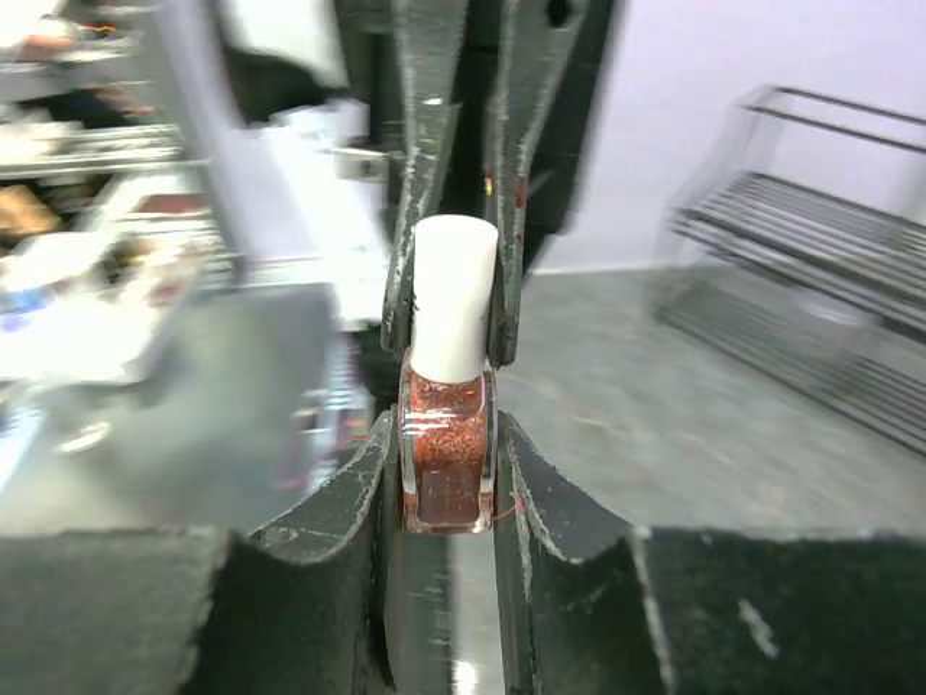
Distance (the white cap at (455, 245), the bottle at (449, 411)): 0.033 metres.
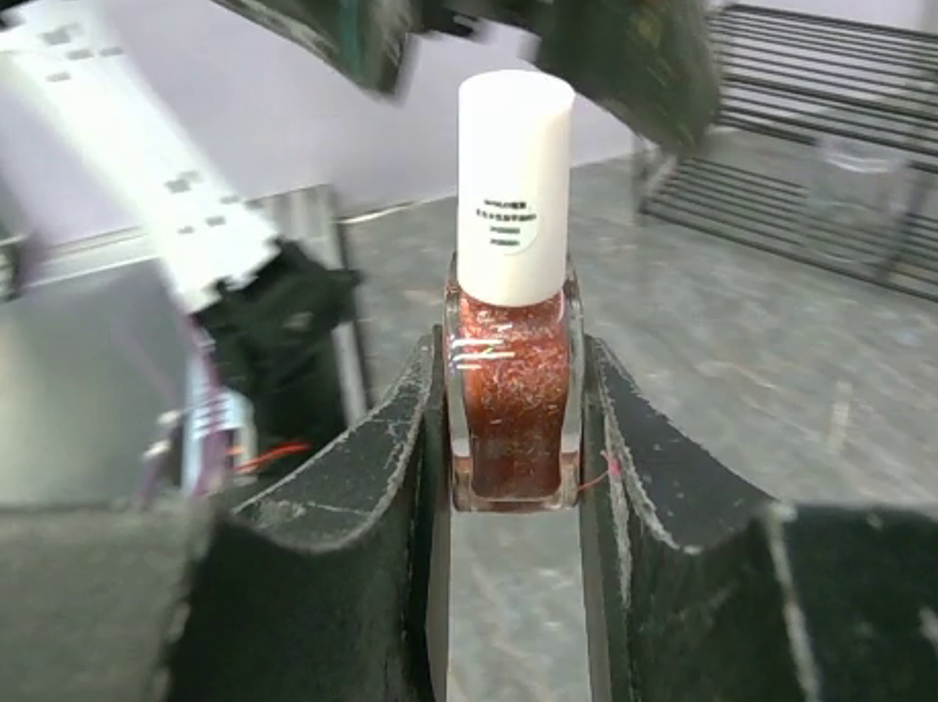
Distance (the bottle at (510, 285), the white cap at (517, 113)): 0.024 metres.
